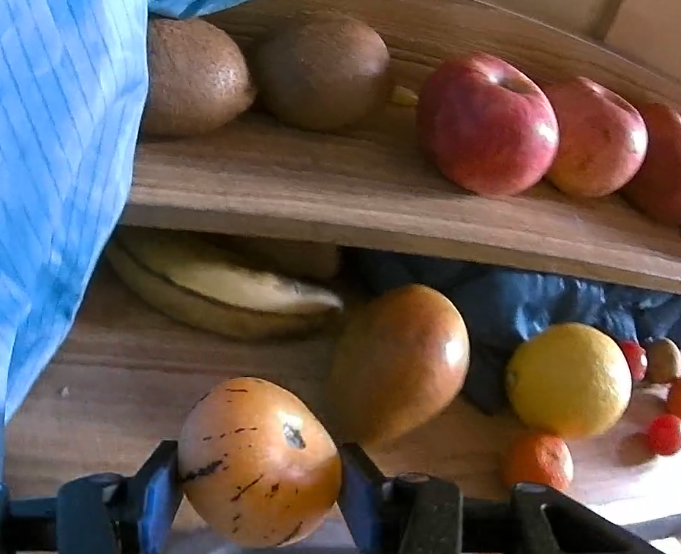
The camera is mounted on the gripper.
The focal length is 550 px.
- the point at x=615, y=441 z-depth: 264 mm
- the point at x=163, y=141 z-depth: 210 mm
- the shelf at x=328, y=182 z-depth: 220 mm
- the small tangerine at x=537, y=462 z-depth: 212 mm
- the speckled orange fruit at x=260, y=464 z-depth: 114 mm
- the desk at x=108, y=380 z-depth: 205 mm
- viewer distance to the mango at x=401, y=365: 203 mm
